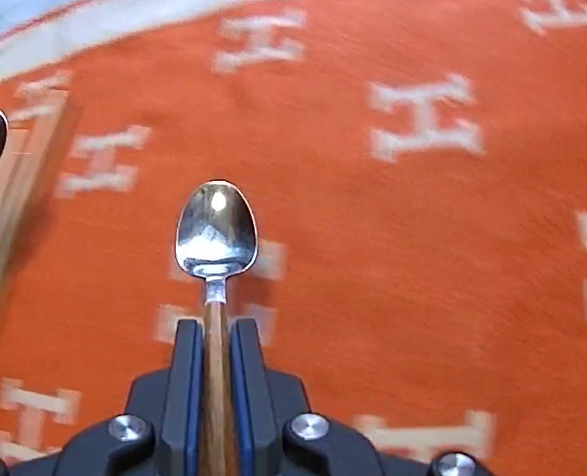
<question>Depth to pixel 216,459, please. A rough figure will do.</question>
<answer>~0.10 meters</answer>
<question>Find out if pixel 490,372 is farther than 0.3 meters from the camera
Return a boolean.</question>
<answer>false</answer>
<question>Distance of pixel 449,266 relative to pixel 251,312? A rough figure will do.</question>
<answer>~0.08 meters</answer>
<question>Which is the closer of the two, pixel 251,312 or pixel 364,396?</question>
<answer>pixel 364,396</answer>
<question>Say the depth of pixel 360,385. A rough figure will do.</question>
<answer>~0.17 meters</answer>
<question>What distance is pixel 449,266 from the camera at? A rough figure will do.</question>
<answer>~0.18 meters</answer>
